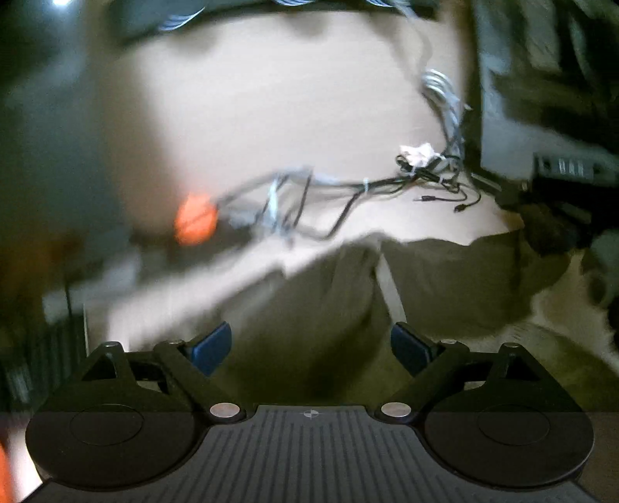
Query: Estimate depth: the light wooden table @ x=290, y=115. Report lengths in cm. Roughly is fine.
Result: 36cm
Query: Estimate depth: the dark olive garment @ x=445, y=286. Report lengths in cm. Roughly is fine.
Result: 22cm
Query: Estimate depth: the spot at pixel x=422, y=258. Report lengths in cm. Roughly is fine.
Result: 24cm
